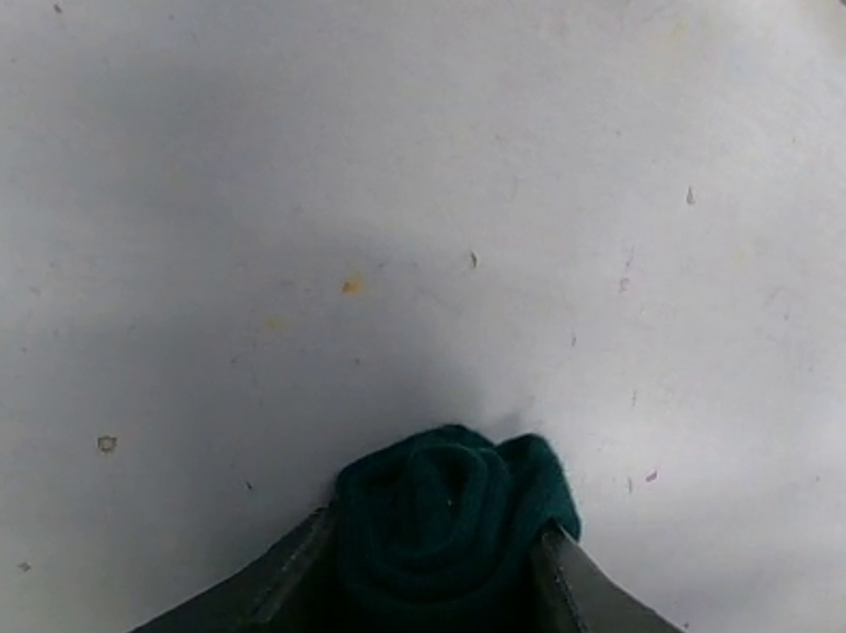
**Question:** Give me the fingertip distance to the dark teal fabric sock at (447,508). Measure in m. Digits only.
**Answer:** 0.011

